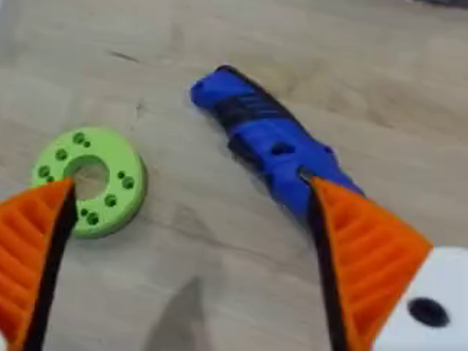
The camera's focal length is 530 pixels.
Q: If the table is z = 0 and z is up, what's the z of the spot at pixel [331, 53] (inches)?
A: 0.0 inches
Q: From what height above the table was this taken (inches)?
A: 11.5 inches
